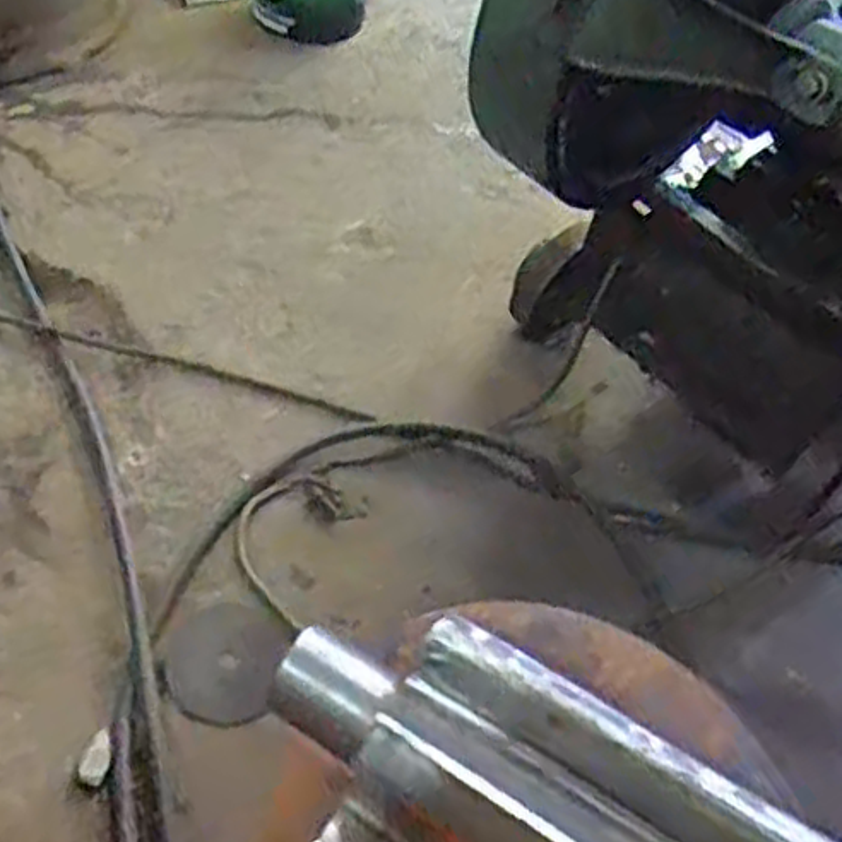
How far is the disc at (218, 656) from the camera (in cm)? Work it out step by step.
Edges: (164, 644), (290, 644)
Actual size ≈ 9.7 cm
Size in pixels = 290 - 164 = 126 px
Focal length ≈ 1030 px
Depth = focal length · actual size / size in pixels = 1030 · 9.7 / 126 = 79.3 cm
